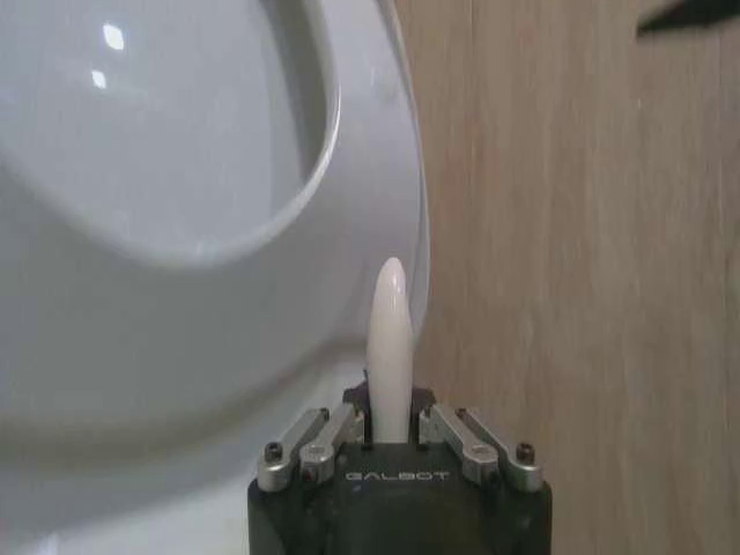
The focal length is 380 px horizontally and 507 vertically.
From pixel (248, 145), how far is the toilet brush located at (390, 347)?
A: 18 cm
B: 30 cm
A
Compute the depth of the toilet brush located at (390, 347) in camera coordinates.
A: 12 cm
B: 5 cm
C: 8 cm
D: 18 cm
D
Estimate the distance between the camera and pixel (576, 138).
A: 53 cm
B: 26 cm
A
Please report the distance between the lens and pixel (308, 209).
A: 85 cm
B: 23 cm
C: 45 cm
B
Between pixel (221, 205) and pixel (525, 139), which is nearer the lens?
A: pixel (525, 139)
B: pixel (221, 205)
B
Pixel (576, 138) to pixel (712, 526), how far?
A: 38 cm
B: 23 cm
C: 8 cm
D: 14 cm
A
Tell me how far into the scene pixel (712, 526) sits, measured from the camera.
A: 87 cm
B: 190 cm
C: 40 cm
C
